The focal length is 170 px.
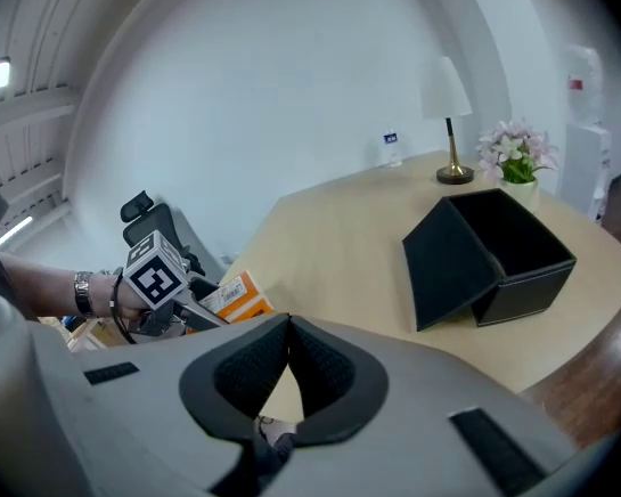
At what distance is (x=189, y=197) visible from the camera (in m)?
1.071

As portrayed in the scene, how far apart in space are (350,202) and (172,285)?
1.907ft

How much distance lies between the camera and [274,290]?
38.2 centimetres

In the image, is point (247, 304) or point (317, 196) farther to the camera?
point (317, 196)

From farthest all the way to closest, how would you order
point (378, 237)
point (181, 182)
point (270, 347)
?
point (181, 182), point (378, 237), point (270, 347)

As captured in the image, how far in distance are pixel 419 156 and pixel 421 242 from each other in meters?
0.760

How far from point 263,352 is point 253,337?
0.036 ft

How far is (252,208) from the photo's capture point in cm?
108.7

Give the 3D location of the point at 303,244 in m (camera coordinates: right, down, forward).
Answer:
(-0.020, -0.011, 0.496)

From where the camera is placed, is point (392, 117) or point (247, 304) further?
point (392, 117)

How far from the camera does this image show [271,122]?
76.5cm

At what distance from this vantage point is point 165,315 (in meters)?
0.190

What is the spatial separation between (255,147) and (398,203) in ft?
2.667

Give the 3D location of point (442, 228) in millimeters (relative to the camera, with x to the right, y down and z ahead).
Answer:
(212, -28, 241)

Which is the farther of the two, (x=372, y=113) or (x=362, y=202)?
(x=372, y=113)

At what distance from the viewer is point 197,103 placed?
682mm

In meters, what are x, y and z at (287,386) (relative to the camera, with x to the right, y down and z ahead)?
(-0.028, 0.197, 0.210)

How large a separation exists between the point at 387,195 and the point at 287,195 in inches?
24.96

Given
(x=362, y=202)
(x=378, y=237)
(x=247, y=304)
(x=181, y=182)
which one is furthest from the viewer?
(x=181, y=182)

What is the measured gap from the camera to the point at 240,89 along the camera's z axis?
0.654m

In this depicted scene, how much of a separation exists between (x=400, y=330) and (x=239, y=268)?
1.475 ft

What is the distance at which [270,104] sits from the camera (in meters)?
0.707

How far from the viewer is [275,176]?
94.8cm
